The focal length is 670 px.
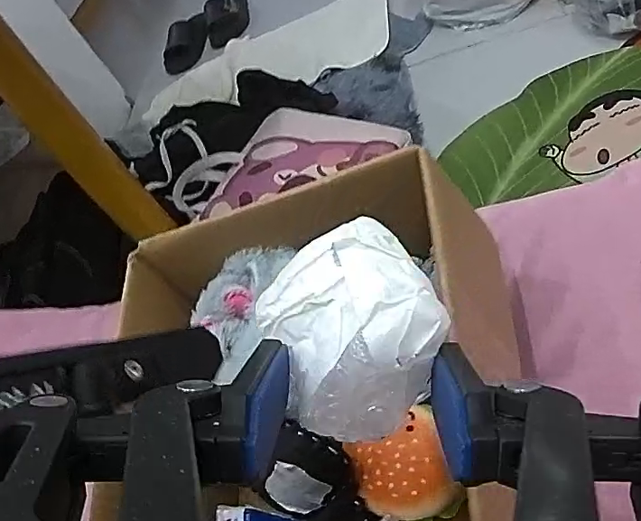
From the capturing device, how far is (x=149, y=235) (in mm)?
1088

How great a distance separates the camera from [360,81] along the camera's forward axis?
1311 millimetres

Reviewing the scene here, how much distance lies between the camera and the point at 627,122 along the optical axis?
3.062ft

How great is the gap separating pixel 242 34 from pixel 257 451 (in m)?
1.73

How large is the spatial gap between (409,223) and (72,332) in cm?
29.2

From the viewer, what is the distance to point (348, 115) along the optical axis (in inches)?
49.73

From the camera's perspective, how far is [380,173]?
278mm

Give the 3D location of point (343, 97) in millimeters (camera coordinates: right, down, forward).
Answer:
(44, -322, 1310)

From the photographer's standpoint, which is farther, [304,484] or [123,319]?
[123,319]

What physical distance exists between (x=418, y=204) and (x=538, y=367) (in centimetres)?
9.4

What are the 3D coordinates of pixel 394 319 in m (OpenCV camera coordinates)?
(0.015, 0.012, 0.136)

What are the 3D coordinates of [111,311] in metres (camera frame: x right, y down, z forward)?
(-0.151, 0.038, 0.473)

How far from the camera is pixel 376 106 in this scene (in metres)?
1.23

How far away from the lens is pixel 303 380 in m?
0.14

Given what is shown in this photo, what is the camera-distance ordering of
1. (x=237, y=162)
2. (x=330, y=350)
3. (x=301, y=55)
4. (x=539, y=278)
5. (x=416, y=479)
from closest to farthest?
(x=330, y=350) → (x=416, y=479) → (x=539, y=278) → (x=237, y=162) → (x=301, y=55)

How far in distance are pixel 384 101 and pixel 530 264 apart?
0.96 m

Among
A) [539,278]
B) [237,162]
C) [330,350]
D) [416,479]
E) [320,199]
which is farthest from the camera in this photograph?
[237,162]

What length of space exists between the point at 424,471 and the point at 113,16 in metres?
2.50

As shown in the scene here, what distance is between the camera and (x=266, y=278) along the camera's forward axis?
30.2 cm

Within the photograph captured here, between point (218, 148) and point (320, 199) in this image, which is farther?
point (218, 148)

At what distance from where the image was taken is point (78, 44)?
160.6 cm

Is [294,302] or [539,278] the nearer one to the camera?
[294,302]

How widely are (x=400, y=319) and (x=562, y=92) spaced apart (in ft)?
3.35
